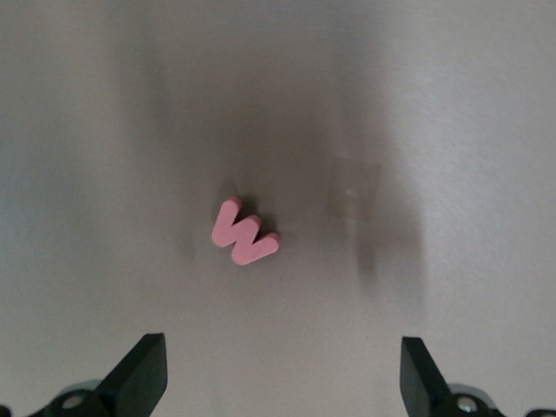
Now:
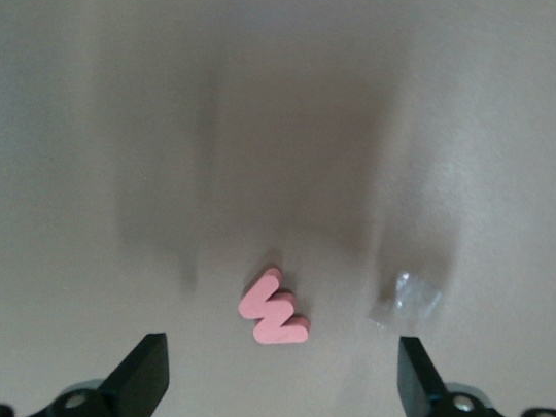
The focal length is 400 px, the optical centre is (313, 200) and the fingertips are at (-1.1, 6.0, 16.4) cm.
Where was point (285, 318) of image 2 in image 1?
[254, 235]
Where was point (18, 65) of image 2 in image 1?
out of view
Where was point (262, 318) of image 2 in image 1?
[235, 242]
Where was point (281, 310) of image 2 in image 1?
[248, 229]
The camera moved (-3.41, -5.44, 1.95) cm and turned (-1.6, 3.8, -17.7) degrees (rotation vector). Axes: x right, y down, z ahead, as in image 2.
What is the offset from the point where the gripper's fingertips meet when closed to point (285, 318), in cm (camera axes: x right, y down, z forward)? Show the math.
Match in image 1: (254, 235)
Lens distortion: small
Corrected for the turn = (254, 235) rotated by (1.6, -3.8, 17.7) degrees = (221, 200)
Shift in y = 200 - 318 = -118 px
Pixels from centre = 200 - 200 = 0 px
Depth = (focal length · move down - pixels from centre · move ahead) / shift = (400 · (-5.44) - 0 · 1.95) / (-118) = (-2176 - 0) / (-118) = -2176 / (-118) = 18.4 cm
Right of the camera = (x - centre x) · depth / focal length = (285 - 313) · 18.4 / 400 = -1.3 cm
Down from the camera = (y - centre y) · depth / focal length = (318 - 200) · 18.4 / 400 = 5.4 cm
From the fingertips = (right, down, depth) - fingertips = (-1.3, 5.4, 18.4) - (-1.1, 6.0, 16.4) = (-0.2, -0.6, 2.0) cm
Between the fingers? no
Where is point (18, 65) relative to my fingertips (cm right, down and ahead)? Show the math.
Match in image 1: out of view, so can't triangulate
Estimated depth ≈ 18.0 cm
Right of the camera ≈ -13.5 cm
Down from the camera ≈ -6.2 cm
From the fingertips = (right, down, depth) - fingertips = (-13.5, -6.2, 18.0) - (-1.1, 6.0, 16.4) = (-12.4, -12.2, 1.6) cm
Between the fingers? no
